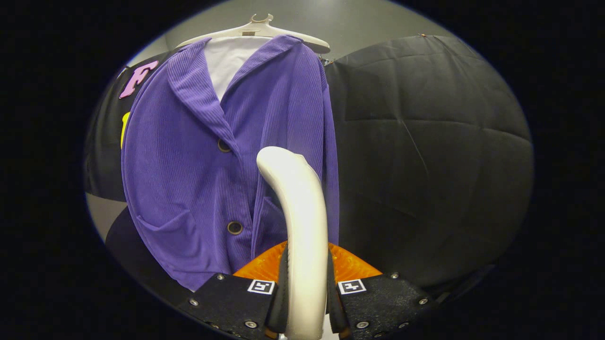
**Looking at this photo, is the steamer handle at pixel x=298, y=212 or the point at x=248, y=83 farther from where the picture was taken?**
I think the point at x=248, y=83.

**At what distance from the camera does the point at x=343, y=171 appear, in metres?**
0.75m or so.

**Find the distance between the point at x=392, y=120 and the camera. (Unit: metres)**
0.51m from the camera.

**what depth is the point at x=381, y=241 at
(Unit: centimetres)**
I'd estimate 52cm.

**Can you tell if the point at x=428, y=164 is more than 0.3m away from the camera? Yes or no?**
yes

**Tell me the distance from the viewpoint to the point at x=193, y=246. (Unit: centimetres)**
I'd estimate 17cm.

